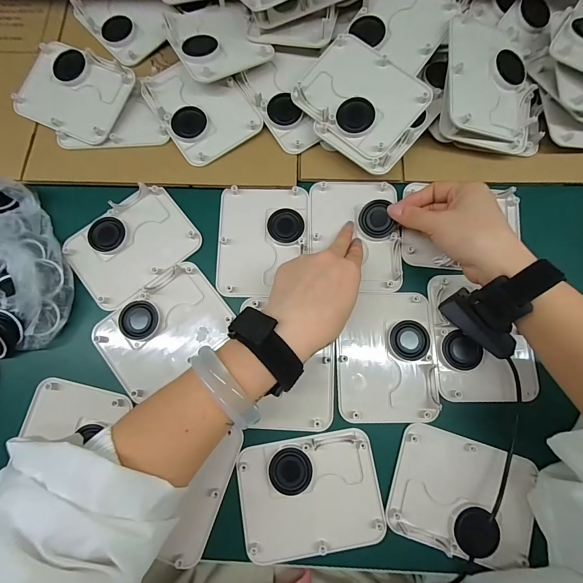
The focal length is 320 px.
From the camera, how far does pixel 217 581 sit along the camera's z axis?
1.190 ft

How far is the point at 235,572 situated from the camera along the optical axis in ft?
1.203

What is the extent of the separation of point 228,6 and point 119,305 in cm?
38.1

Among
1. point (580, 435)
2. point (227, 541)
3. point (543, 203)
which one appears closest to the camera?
point (580, 435)

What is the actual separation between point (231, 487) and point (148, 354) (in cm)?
14.9

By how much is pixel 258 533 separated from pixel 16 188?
413 millimetres

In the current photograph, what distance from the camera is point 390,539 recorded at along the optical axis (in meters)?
0.284

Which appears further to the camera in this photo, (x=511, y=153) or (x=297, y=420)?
(x=511, y=153)

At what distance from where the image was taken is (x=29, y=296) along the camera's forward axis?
30.3 cm

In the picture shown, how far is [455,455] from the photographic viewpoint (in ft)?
0.975

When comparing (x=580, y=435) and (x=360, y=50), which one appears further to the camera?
(x=360, y=50)

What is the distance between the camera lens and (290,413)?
1.003 ft

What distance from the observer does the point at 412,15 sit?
34.7 cm

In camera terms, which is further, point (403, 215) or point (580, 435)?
point (403, 215)

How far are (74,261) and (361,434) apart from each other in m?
0.341

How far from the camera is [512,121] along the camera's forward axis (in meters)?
0.342

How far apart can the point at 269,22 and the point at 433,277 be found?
333mm

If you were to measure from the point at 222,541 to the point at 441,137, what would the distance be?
1.492 feet

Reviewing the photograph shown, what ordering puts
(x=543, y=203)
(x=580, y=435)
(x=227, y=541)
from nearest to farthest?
(x=580, y=435) → (x=227, y=541) → (x=543, y=203)

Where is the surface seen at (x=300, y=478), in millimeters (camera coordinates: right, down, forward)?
(8, 170, 289)

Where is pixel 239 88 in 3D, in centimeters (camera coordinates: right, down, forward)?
(-6.0, -23.3, 36.4)

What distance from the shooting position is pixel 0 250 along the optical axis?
1.044ft

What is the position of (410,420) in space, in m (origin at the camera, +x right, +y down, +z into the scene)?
(0.114, 0.124, 0.305)
